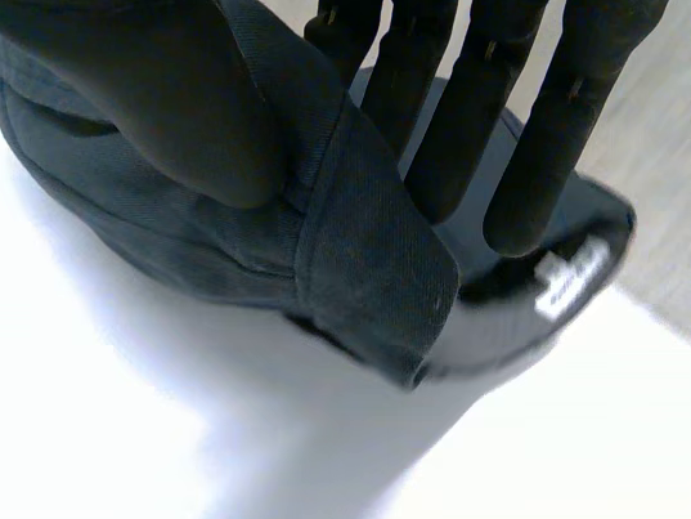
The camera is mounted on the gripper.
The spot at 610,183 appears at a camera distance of 56.8 centimeters.
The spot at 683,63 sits 49.4 centimeters from the camera.
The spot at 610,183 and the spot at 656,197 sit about 5.0 centimeters from each other.
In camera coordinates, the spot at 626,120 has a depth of 54.1 centimeters.
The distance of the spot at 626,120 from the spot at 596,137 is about 3.4 centimeters.
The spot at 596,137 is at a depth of 56.2 centimeters.
